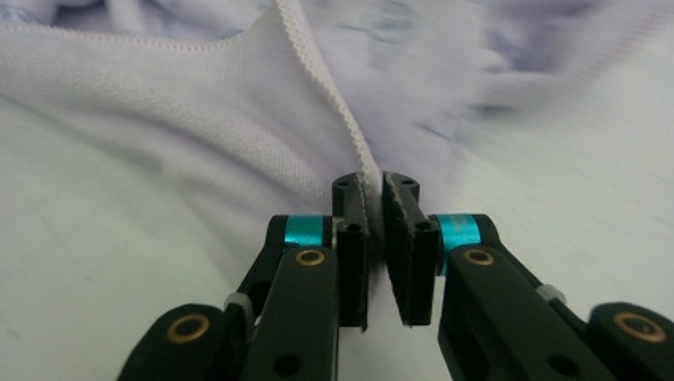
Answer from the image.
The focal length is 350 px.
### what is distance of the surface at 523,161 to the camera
15.3 centimetres.

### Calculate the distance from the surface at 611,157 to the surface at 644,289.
6.1 centimetres.

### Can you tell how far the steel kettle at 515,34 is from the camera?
I can't spot any steel kettle.

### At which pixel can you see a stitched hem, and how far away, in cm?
337,103, 11.5 centimetres

